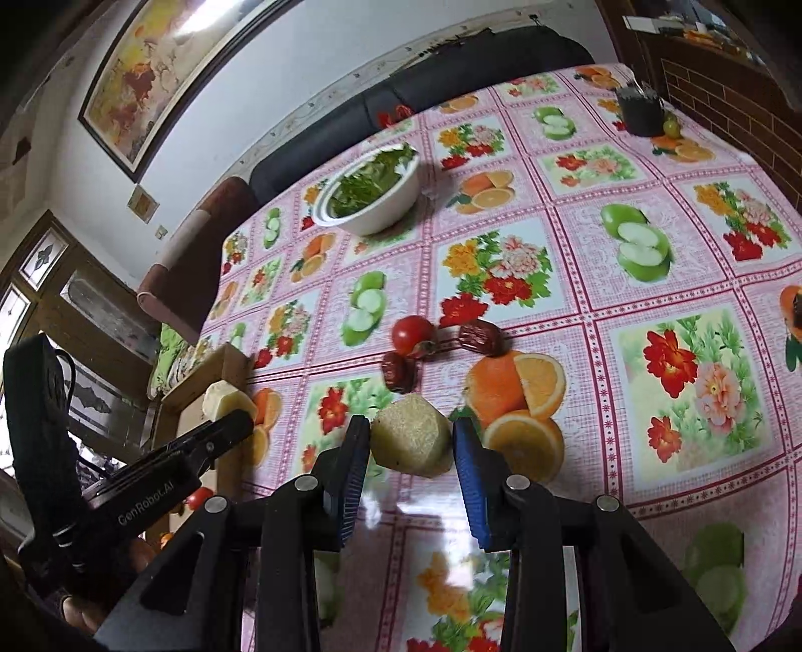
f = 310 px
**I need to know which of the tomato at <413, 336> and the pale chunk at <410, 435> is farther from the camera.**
I'd go with the tomato.

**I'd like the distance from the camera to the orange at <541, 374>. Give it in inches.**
The orange at <541, 374> sits about 6.9 inches away.

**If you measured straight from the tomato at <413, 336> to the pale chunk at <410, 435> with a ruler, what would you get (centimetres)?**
Looks like 10.4 centimetres.

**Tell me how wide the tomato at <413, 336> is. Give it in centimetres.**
The tomato at <413, 336>: about 3.2 centimetres.

